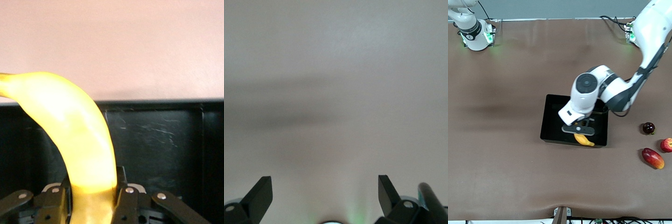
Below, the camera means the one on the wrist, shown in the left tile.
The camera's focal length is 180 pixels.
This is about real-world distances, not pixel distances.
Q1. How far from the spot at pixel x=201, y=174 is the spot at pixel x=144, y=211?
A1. Around 9.7 in.

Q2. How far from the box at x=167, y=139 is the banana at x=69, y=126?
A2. Around 9.3 in.

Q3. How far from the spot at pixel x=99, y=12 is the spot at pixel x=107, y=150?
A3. Around 10.4 in.

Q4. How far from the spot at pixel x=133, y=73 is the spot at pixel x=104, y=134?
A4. Around 8.2 in.

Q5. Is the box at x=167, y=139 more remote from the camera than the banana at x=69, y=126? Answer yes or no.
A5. yes

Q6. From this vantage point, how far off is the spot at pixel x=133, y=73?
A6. The spot at pixel x=133, y=73 sits about 11.8 in away.

